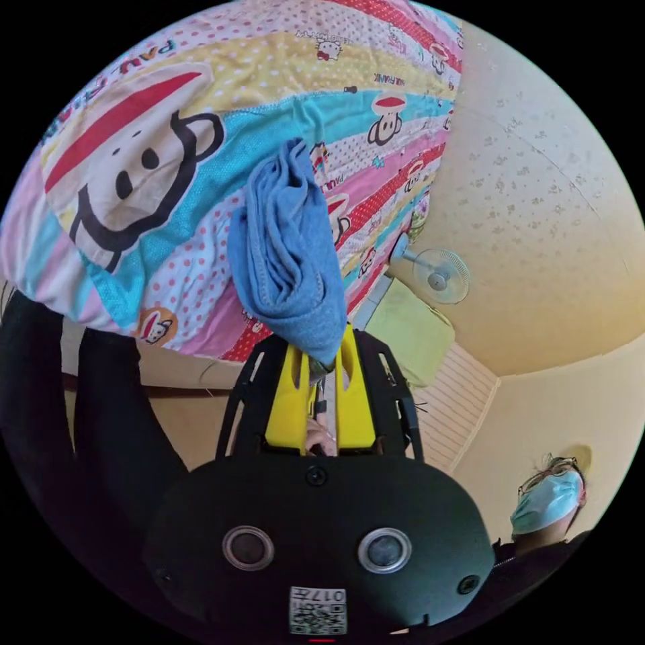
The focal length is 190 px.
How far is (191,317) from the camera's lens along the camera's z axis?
0.766 feet

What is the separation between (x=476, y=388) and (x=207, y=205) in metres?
3.019

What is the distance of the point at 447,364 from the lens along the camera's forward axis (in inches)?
83.44

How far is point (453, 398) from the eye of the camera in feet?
6.644

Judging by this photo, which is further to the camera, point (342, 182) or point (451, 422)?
point (451, 422)

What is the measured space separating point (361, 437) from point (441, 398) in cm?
258.8

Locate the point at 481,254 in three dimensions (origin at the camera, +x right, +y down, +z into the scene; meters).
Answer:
(1.176, -0.564, 1.067)

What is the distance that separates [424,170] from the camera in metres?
0.680

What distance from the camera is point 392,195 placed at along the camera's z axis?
0.570 meters

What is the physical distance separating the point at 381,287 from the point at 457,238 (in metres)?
1.029

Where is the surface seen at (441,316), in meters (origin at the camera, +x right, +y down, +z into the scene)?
(1.378, -0.152, 2.002)

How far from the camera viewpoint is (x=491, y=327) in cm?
152.9

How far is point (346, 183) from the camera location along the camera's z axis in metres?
0.331

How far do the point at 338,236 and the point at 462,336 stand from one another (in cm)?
232.8

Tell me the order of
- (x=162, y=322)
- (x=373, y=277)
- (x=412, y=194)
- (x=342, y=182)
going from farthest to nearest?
(x=373, y=277) > (x=412, y=194) > (x=342, y=182) > (x=162, y=322)

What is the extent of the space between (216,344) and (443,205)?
1507mm

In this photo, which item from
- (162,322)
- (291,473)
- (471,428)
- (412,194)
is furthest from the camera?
(471,428)

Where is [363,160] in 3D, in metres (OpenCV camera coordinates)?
(0.085, -0.374, 0.315)

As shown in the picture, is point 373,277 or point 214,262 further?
point 373,277

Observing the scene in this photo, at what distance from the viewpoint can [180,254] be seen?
0.181 m

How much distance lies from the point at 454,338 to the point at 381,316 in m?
1.010

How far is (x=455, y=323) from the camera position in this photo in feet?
6.349

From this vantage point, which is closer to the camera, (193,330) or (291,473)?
(291,473)
